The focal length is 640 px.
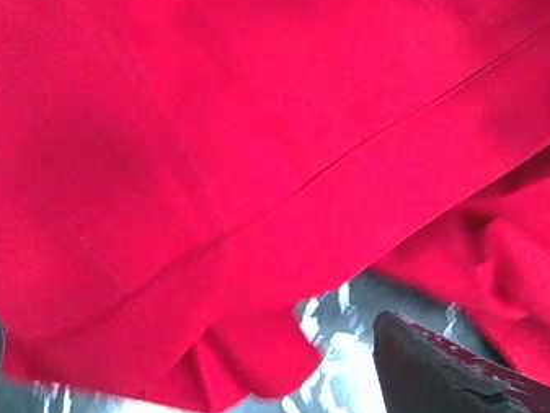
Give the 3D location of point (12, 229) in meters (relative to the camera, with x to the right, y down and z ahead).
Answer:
(-0.074, 0.006, 0.172)

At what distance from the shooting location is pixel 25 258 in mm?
178

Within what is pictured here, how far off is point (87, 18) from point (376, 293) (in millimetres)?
210

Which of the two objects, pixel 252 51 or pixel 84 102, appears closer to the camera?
pixel 84 102

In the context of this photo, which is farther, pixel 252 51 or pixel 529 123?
pixel 529 123

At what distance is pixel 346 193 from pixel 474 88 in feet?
0.25

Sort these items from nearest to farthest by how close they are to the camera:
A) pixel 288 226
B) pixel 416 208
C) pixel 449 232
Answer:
pixel 288 226 → pixel 416 208 → pixel 449 232

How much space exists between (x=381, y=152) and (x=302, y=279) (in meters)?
0.06

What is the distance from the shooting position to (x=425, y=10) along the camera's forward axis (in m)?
0.25

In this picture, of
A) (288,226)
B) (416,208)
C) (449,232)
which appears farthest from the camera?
(449,232)

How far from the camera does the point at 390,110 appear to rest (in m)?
0.24

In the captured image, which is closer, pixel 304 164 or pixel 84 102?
pixel 84 102

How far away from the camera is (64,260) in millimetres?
184

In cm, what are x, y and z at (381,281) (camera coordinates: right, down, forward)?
(5.2, 3.8, 32.7)

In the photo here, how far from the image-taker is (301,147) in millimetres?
217

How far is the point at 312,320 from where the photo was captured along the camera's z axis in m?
0.31

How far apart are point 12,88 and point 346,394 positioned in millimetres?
220

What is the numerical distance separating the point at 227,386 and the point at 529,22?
0.652 ft

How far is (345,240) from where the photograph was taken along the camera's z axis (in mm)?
229

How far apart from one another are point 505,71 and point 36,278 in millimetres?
203

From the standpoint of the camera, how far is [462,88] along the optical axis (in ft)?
0.85

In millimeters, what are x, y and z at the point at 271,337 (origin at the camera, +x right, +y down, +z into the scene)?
(-2, 53, 259)

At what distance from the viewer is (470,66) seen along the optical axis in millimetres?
265
